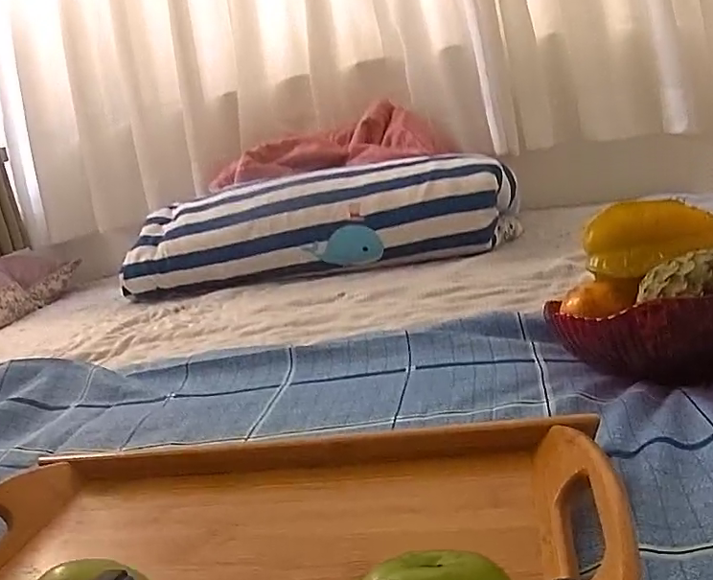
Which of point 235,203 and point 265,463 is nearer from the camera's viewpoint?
point 265,463

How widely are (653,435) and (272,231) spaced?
89.7 cm

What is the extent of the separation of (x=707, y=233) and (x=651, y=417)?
191 mm

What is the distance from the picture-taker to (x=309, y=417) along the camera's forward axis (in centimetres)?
53.5

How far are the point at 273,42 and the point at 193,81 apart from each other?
0.735 ft

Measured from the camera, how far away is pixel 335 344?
2.192 feet

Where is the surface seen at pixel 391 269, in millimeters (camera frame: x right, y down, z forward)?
(56, -33, 1162)

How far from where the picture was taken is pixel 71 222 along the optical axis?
6.085 ft

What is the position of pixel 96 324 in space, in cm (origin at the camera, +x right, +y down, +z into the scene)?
(-45.1, 5.0, 118.9)

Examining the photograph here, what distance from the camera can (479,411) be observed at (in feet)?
1.615

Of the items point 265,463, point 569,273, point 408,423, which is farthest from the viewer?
point 569,273

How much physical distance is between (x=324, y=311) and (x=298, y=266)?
293 mm

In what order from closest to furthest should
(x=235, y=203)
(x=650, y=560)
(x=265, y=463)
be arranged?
1. (x=650, y=560)
2. (x=265, y=463)
3. (x=235, y=203)

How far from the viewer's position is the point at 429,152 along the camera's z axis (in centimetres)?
156.2

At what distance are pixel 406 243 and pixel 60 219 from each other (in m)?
1.140

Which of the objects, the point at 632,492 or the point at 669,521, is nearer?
the point at 669,521

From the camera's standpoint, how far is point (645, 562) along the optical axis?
27.6 centimetres

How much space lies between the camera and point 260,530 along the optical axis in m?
0.360

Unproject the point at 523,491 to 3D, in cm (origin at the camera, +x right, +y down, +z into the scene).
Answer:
(8.8, 10.3, 35.6)

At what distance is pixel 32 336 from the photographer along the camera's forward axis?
4.099 ft

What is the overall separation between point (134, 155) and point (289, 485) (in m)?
1.566

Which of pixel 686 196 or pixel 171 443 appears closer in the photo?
pixel 171 443

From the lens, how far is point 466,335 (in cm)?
64.4
